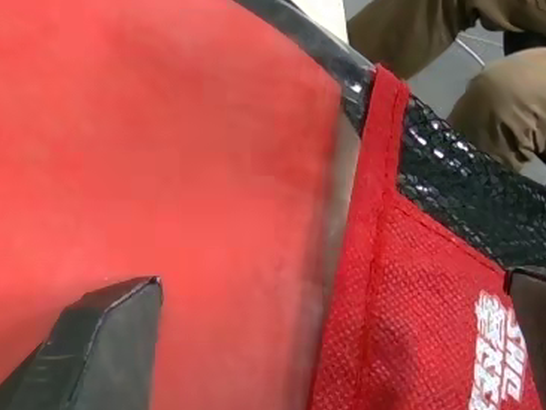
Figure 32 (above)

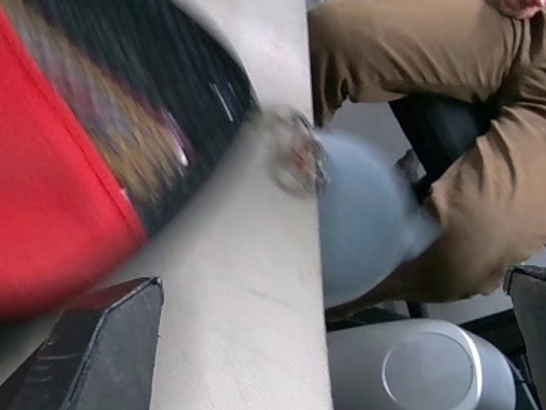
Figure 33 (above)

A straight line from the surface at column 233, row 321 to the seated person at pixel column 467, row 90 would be 35.8 in long.
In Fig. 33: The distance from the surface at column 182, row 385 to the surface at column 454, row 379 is 10.6 in.
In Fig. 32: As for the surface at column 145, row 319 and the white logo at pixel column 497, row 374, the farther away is the white logo at pixel column 497, row 374.
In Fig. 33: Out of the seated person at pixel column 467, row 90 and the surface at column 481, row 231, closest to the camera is the surface at column 481, row 231.
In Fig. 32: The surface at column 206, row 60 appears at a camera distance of 6.5 in.
